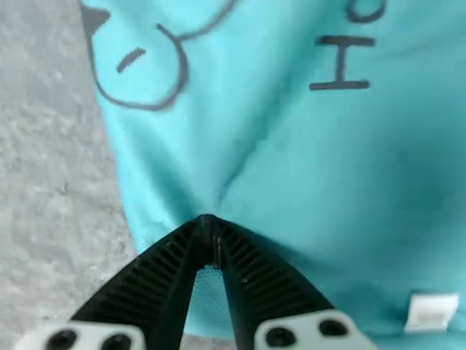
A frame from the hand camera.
| true width of the small white tag located at (x=432, y=310) | 0.7 in. |
